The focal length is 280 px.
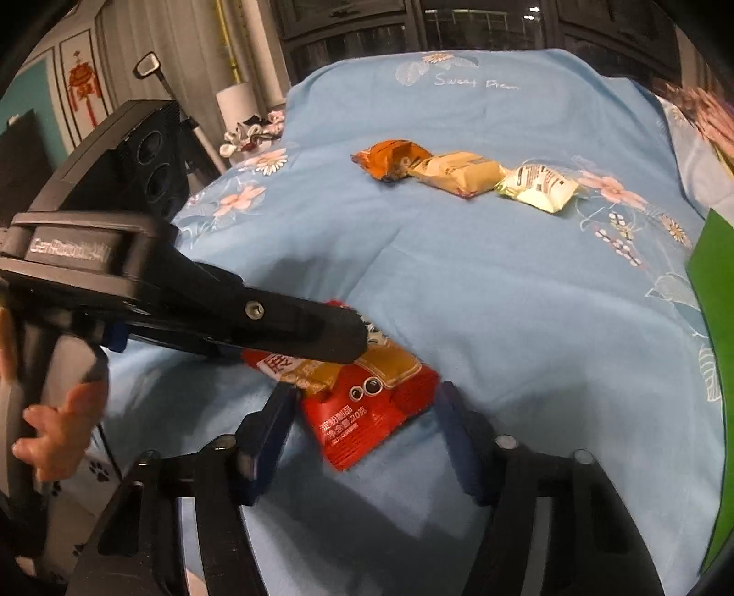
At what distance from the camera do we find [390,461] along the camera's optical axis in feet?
0.337

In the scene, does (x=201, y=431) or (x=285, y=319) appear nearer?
(x=285, y=319)

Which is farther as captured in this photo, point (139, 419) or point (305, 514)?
point (139, 419)

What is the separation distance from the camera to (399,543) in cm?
7.8

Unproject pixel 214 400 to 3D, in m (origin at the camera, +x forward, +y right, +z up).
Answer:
(0.134, -0.082, -0.048)

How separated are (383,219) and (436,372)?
0.514ft

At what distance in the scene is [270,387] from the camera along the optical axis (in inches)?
5.34

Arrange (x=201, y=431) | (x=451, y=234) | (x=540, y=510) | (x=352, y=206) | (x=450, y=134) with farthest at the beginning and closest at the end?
(x=450, y=134) → (x=352, y=206) → (x=451, y=234) → (x=201, y=431) → (x=540, y=510)

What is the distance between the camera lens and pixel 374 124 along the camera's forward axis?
19.80 inches

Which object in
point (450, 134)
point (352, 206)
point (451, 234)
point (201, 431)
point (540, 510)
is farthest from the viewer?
point (450, 134)

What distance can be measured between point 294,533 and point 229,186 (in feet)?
1.574

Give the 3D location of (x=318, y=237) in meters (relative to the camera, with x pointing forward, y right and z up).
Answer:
(0.232, -0.039, 0.064)

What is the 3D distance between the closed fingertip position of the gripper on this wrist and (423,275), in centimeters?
8.4

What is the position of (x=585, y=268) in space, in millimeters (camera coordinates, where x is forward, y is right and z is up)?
(155, 157, 32)

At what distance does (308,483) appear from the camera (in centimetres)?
10.0

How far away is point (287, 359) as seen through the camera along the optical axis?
0.122m

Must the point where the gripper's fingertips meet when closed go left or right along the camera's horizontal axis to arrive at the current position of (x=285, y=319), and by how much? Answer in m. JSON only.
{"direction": "left", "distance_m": 0.024}

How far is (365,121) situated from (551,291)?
0.551 metres

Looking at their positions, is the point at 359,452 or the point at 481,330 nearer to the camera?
the point at 359,452

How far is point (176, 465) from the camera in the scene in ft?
0.209

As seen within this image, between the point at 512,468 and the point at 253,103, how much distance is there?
1348 millimetres

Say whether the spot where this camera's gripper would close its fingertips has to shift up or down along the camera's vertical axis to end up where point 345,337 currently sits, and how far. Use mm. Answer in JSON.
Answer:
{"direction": "up", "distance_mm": 29}

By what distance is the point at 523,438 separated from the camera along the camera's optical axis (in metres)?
0.096

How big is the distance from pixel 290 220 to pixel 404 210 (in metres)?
0.114

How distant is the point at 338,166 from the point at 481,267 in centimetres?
27.9

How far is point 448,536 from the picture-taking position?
77mm

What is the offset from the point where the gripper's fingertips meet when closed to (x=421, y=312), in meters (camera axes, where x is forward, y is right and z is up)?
(0.026, 0.030, 0.037)
